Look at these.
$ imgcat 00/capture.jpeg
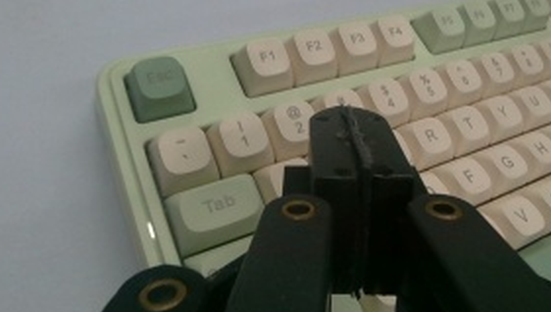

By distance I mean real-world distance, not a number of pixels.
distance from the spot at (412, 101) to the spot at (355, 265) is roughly 10 centimeters
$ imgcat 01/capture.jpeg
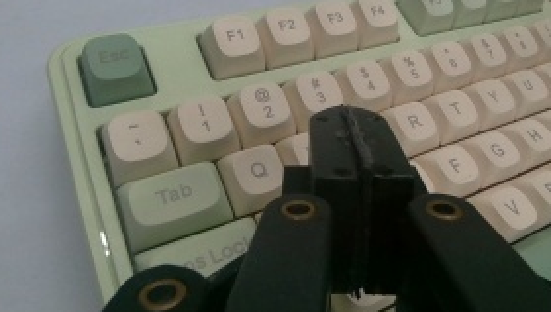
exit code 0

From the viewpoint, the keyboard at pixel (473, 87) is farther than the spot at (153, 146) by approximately 3 centimeters.
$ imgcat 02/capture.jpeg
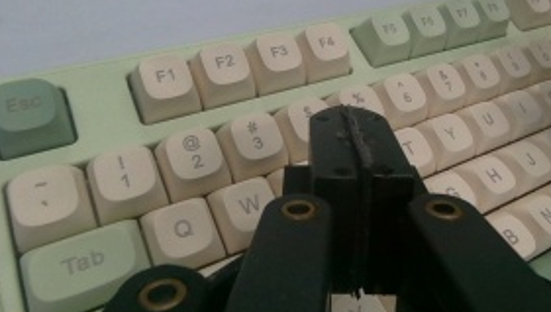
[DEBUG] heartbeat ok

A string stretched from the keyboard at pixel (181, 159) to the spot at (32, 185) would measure 4 centimeters.
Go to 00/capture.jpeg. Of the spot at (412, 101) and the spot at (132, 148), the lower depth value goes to the spot at (132, 148).
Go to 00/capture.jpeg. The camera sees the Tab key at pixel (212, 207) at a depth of 12 centimeters.
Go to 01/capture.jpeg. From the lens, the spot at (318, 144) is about 9 centimeters away.
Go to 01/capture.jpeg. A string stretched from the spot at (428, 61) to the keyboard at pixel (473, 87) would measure 2 centimeters.
